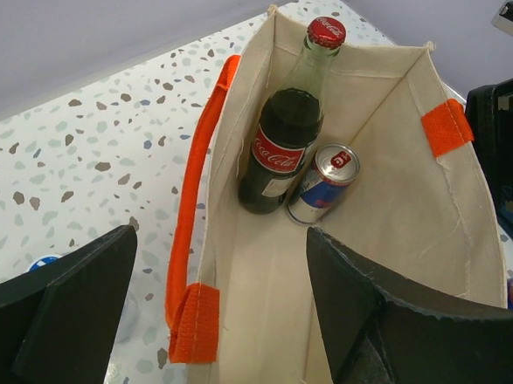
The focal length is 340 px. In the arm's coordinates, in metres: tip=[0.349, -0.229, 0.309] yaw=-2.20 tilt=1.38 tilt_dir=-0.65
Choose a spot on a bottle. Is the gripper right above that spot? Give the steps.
Bottle: at (290, 121)
Where the gripper would land: (214, 273)
Error right in the picture ≈ 0.065 m
Error up in the picture ≈ 0.145 m
Picture right, in the arm's axes = (cos(yaw), sin(yaw)) = (cos(-2.20), sin(-2.20)) = (-0.589, -0.808)
Picture up, in the arm's axes = (-sin(yaw), cos(yaw)) = (0.808, -0.589)
Move = error right * picture right + error up * picture up = 0.065 * (-0.589, -0.808) + 0.145 * (0.808, -0.589) = (0.079, -0.138) m
Target = tip + move = (0.349, -0.229) + (0.079, -0.138) = (0.428, -0.367) m
Distance to move = sqrt(0.079^2 + (-0.138)^2) = 0.159 m
Lined up (within 0.02 m)? 0.159 >= 0.02, so no
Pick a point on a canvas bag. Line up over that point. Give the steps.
Canvas bag: at (417, 213)
Where the gripper would land: (214, 273)
Error right in the picture ≈ 0.177 m
Error up in the picture ≈ 0.068 m
Picture right, in the arm's axes = (cos(yaw), sin(yaw)) = (cos(-2.20), sin(-2.20)) = (-0.589, -0.808)
Picture up, in the arm's axes = (-sin(yaw), cos(yaw)) = (0.808, -0.589)
Move = error right * picture right + error up * picture up = 0.177 * (-0.589, -0.808) + 0.068 * (0.808, -0.589) = (-0.049, -0.183) m
Target = tip + move = (0.349, -0.229) + (-0.049, -0.183) = (0.300, -0.412) m
Distance to move = sqrt((-0.049)^2 + (-0.183)^2) = 0.189 m
Lined up to begin with (within 0.02 m)? 0.189 >= 0.02, so no
